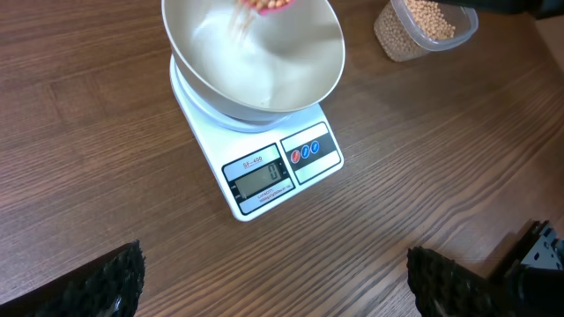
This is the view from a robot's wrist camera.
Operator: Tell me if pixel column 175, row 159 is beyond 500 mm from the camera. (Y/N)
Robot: N.
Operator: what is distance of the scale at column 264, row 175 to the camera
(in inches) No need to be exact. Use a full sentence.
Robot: Relative to the camera, the scale at column 264, row 175 sits at a depth of 12 in.
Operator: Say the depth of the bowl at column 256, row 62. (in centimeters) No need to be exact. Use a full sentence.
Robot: The bowl at column 256, row 62 lies at roughly 31 cm from the camera.
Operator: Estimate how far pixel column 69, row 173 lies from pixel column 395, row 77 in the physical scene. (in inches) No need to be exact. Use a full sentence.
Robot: The distance of pixel column 395, row 77 from pixel column 69, row 173 is about 17 in.
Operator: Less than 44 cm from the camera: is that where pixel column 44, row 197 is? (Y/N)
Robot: Y.
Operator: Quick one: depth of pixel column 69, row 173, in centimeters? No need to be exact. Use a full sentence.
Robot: Looking through the camera, pixel column 69, row 173 is about 25 cm away.
